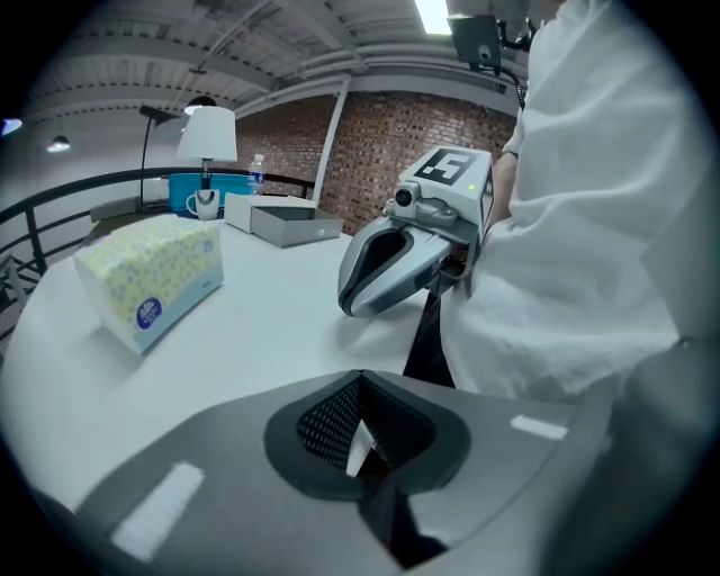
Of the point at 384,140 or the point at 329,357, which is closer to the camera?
the point at 329,357

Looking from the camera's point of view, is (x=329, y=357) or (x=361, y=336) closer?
(x=329, y=357)

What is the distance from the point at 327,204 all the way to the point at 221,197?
174.3 centimetres

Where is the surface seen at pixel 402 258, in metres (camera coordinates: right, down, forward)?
(0.034, -0.024, 0.134)

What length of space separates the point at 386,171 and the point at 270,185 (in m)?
1.778

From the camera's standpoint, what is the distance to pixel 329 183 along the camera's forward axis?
2.035 m

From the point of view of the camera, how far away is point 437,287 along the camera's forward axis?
0.191m

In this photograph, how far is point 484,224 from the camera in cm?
14.2

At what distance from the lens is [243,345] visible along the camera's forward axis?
0.414 feet

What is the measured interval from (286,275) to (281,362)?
154 mm

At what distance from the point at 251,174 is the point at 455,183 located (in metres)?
0.674

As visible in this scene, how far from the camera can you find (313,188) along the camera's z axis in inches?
82.19

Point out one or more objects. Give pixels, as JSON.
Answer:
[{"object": "box", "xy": [150, 279]}]

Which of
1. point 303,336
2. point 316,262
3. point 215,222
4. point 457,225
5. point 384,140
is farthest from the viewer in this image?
point 384,140

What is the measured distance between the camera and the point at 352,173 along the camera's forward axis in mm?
1857

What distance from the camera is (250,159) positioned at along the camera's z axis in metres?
2.403

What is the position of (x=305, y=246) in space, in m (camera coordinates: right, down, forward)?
(-0.124, -0.092, 0.372)

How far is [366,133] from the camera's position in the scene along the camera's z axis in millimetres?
1592
